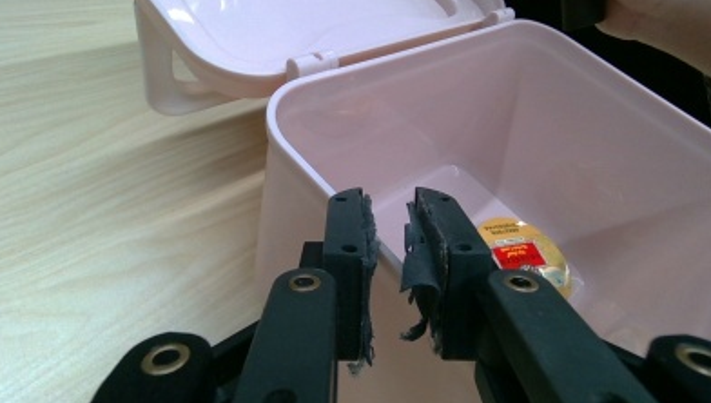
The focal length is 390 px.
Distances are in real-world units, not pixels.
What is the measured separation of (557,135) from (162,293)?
266 mm

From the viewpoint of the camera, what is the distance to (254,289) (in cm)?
22.2

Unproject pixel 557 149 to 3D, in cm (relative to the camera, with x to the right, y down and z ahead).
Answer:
(14.0, -3.6, 27.1)

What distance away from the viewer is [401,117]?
0.228 m

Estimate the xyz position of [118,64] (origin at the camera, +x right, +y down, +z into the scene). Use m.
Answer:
(-0.188, -0.109, 0.309)

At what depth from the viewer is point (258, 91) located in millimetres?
186

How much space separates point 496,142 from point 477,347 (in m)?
0.250

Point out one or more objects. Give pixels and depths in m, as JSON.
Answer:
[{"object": "red label", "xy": [519, 253], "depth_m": 0.257}]

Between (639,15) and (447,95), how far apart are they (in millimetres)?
130

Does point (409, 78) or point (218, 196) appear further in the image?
point (218, 196)

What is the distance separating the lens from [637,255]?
10.03 inches

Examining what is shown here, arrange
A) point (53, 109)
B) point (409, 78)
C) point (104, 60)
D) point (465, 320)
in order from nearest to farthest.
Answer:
point (465, 320), point (409, 78), point (53, 109), point (104, 60)

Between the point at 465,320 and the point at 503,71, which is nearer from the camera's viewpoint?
the point at 465,320

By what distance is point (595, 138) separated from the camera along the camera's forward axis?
0.250 m

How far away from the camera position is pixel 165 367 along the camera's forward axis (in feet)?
0.181

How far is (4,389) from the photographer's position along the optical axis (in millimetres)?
167

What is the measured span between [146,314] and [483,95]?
0.808 ft

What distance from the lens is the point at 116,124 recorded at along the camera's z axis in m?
0.272
